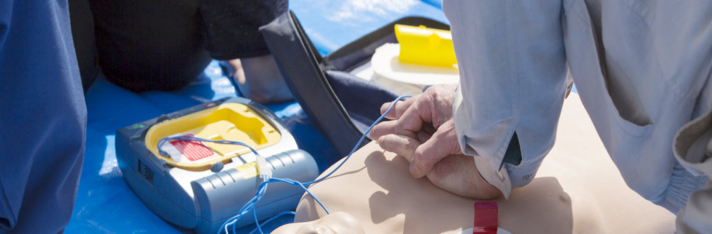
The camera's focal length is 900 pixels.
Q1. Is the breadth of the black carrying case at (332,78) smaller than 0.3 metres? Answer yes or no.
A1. Yes.

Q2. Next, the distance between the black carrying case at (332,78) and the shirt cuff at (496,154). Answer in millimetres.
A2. 593 millimetres.

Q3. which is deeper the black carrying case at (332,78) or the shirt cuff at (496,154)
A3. The black carrying case.

